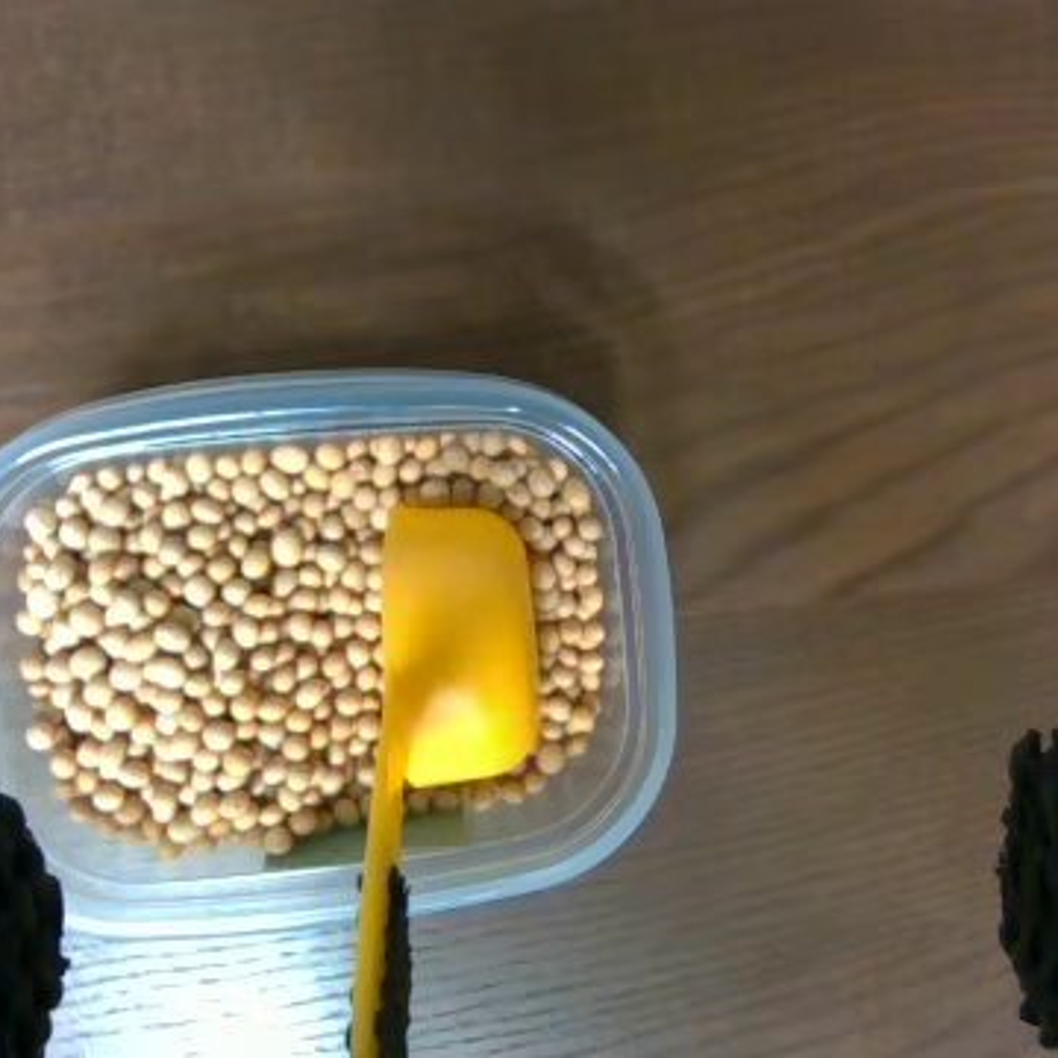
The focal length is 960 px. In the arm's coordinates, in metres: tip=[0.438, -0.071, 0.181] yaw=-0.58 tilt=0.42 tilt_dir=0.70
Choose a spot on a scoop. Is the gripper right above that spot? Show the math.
Scoop: at (459, 603)
Going straight down, the gripper lands at: (430, 673)
Offset right in the image ≈ 0.006 m
Offset up in the image ≈ 0.014 m
Image right, in the arm's axes = (cos(yaw), sin(yaw)) = (cos(-0.58), sin(-0.58)) = (0.836, -0.548)
Image up, in the arm's axes = (-sin(yaw), cos(yaw)) = (0.548, 0.836)
Move = offset right · image right + offset up · image up = 0.006 · (0.836, -0.548) + 0.014 · (0.548, 0.836) = (0.013, 0.008) m
Goal = tip + move = (0.438, -0.071) + (0.013, 0.008) = (0.451, -0.063) m
Distance to move = √(0.013² + 0.008²) = 0.015 m
Lined up (within 0.02 m)? 0.015 < 0.02, so yes
